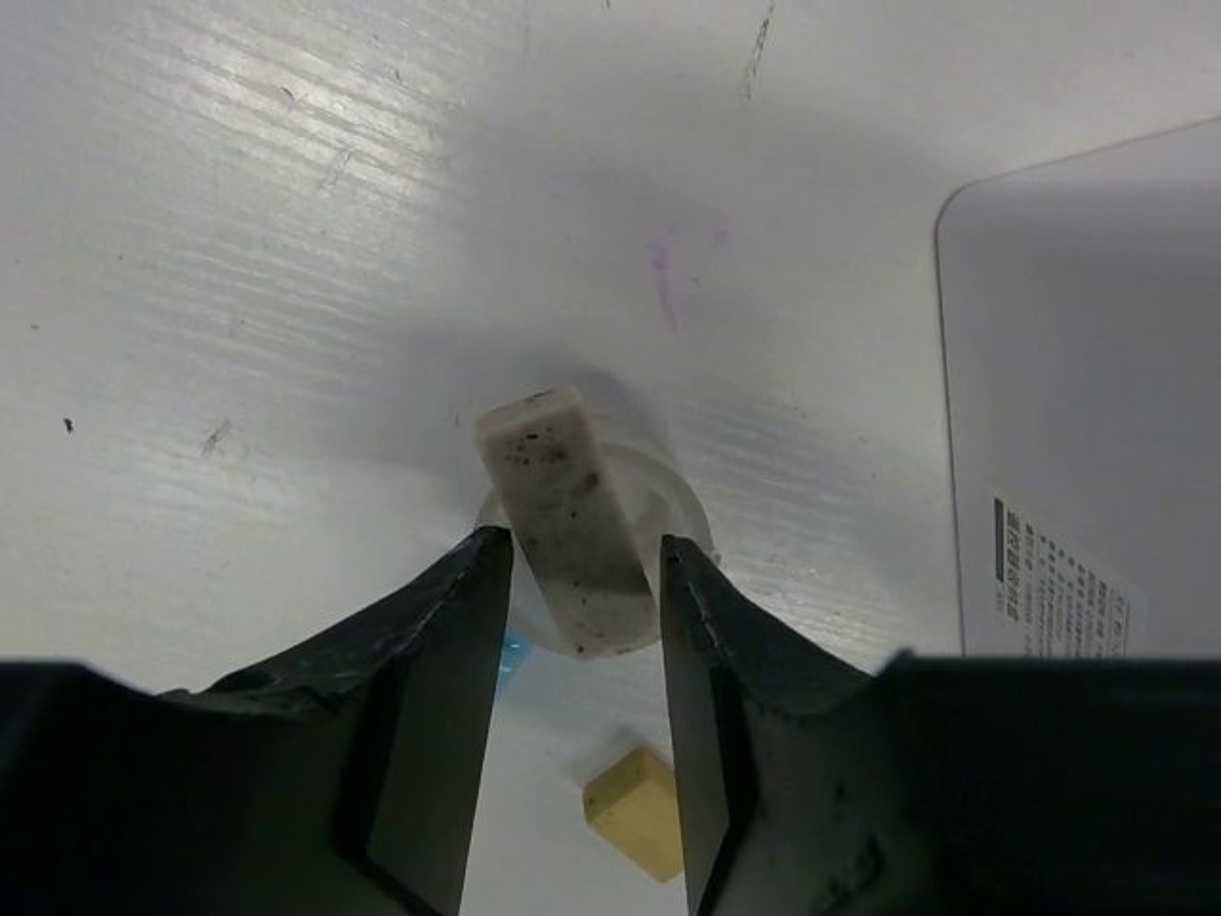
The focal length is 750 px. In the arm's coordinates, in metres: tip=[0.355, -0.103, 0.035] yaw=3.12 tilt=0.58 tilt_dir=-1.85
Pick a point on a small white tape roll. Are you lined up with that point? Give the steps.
Small white tape roll: pixel (563, 497)
Where the gripper would land: (580, 548)
Offset right in the picture ≈ -0.003 m
Offset up in the picture ≈ 0.013 m
Picture right, in the arm's axes = (cos(yaw), sin(yaw)) = (cos(3.12), sin(3.12)) = (-1.000, 0.022)
Picture up, in the arm's axes = (-sin(yaw), cos(yaw)) = (-0.022, -1.000)
Move = offset right × picture right + offset up × picture up = -0.003 × (-1.000, 0.022) + 0.013 × (-0.022, -1.000) = (0.003, -0.013) m
Goal = tip + move = (0.355, -0.103) + (0.003, -0.013) = (0.358, -0.116) m
Distance to move = √(0.003² + (-0.013)²) = 0.013 m
Lined up (within 0.02 m)? 0.013 < 0.02, so yes
